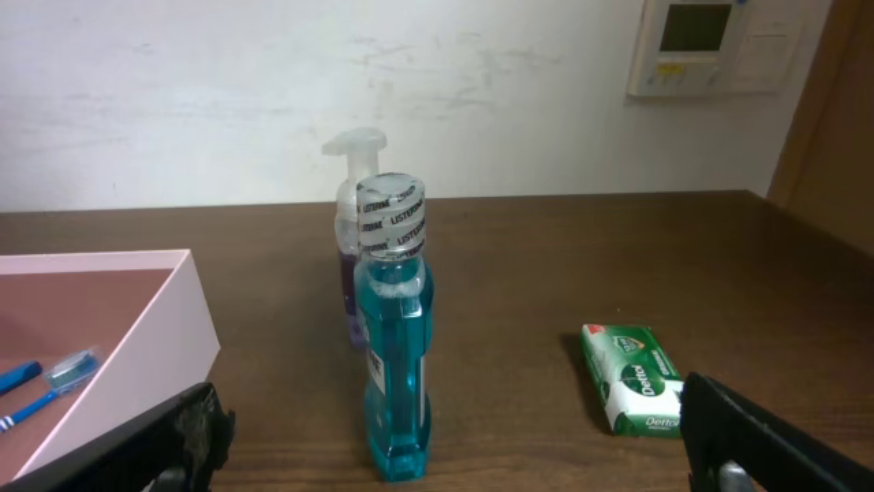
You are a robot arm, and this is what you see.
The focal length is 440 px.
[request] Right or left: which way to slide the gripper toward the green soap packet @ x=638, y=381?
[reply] right
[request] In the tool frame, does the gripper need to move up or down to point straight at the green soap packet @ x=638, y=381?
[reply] down
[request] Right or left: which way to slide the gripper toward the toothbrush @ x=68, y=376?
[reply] left
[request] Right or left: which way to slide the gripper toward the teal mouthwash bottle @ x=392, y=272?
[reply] left
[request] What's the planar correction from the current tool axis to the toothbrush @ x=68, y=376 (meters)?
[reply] left: 0.262m; down: 0.145m
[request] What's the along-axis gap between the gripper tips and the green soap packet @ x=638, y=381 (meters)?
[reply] 0.155m
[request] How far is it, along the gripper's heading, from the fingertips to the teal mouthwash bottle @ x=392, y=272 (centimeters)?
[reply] 10.8cm
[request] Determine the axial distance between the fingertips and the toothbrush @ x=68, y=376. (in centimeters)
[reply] 17.3cm
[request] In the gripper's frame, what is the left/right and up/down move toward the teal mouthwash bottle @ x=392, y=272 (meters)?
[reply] left: 0.019m; down: 0.025m
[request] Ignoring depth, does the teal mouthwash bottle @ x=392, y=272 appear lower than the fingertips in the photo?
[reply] no
